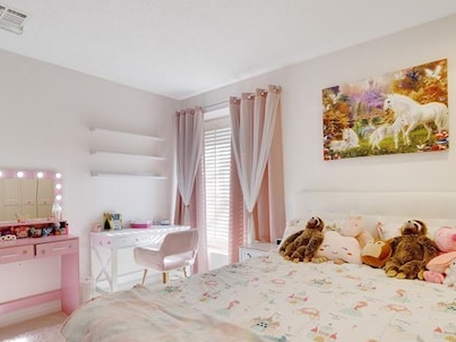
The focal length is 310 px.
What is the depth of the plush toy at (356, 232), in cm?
252.1
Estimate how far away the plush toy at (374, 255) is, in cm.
226.0
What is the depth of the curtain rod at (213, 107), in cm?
405.1
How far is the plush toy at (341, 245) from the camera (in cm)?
243.4
